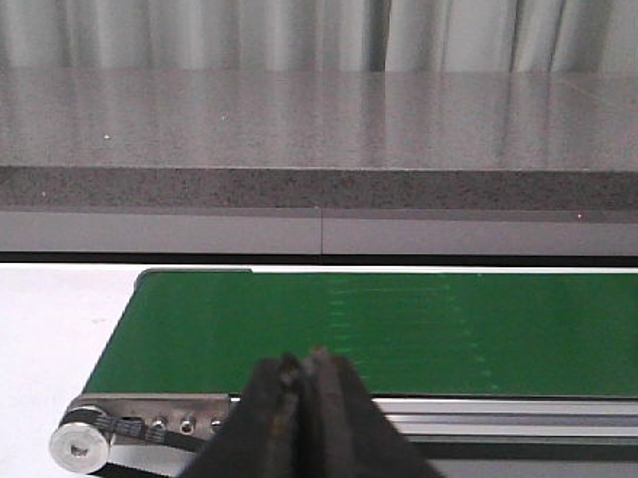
The point at (400, 329) is how far from the camera?
roughly 42.1cm
Find the distance between the point at (457, 38) and the camera.
roughly 121.9cm
In this photo, does the point at (458, 268) lie less than 40cm from the point the shot was taken from? Write 1 for yes and 0 for no.
0
Need depth of the point at (462, 164) from the camera.
roughly 66.5cm
From this vantage point, how far off is the point at (391, 401)?
roughly 35.2cm
So how far is the point at (462, 164) from the point at (457, 38)?
roughly 62.5cm
